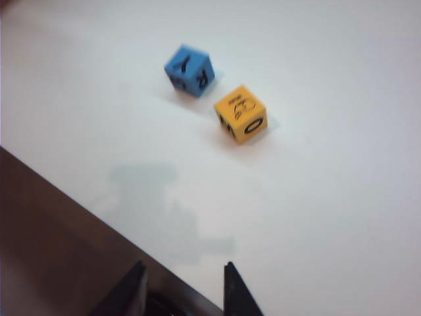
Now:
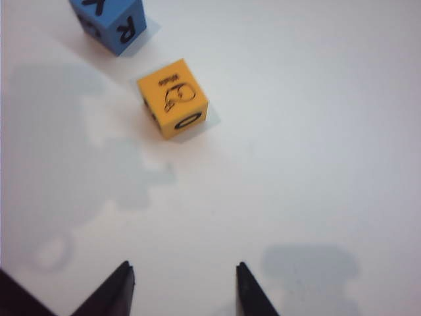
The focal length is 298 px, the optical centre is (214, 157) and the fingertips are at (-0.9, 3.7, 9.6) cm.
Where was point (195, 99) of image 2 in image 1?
[256, 107]
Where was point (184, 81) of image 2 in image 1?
[246, 97]
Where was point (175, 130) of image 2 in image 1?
[245, 135]
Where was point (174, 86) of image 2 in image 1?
[239, 102]
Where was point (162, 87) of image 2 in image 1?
[231, 104]
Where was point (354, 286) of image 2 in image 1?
out of view
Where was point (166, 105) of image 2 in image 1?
[235, 115]
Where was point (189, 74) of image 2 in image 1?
[249, 93]
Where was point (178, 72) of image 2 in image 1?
[241, 93]
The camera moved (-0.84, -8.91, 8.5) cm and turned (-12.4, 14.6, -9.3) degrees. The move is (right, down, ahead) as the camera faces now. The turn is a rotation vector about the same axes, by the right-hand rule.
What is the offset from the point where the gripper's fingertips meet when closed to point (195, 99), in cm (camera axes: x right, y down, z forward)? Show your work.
Match in image 1: (256, 107)
Lens distortion: small
Corrected for the turn = (256, 107) rotated by (12.4, -14.6, 9.3) degrees = (193, 39)
Parallax in y = 39 − 99 = -60 px
Pixels from centre = 39 − 157 = -118 px
Depth = (focal length × move down − pixels from centre × move ahead) ÷ parallax = (298 × (-8.91) − (-118) × 8.5) ÷ (-60) = (-2655.18 − (-1003)) ÷ (-60) = -1652.18 ÷ (-60) = 27.5 cm
Right of the camera = (x − centre x) × depth ÷ focal length = (195 − 214) × 27.5 ÷ 298 = -1.8 cm
Down from the camera = (y − centre y) × depth ÷ focal length = (99 − 157) × 27.5 ÷ 298 = -5.4 cm
Offset = (right, down, depth) − fingertips = (-1.8, -5.4, 27.5) − (-0.9, 3.7, 9.6) = (-0.9, -9.1, 17.9) cm
Is that point where the fingertips would close? no
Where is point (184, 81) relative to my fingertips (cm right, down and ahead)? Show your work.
Match in image 1: (246, 97)
Lens distortion: small
Corrected for the turn = (246, 97) rotated by (12.4, -14.6, 9.3) degrees = (185, 26)
Parallax in y = 26 − 81 = -55 px
Pixels from centre = 26 − 157 = -131 px
Depth = (focal length × move down − pixels from centre × move ahead) ÷ parallax = (298 × (-8.91) − (-131) × 8.5) ÷ (-55) = (-2655.18 − (-1113.5)) ÷ (-55) = -1541.68 ÷ (-55) = 28.0 cm
Right of the camera = (x − centre x) × depth ÷ focal length = (184 − 214) × 28.0 ÷ 298 = -2.8 cm
Down from the camera = (y − centre y) × depth ÷ focal length = (81 − 157) × 28.0 ÷ 298 = -7.1 cm
Offset = (right, down, depth) − fingertips = (-2.8, -7.1, 28.0) − (-0.9, 3.7, 9.6) = (-1.9, -10.8, 18.4) cm
Is that point where the fingertips would close? no
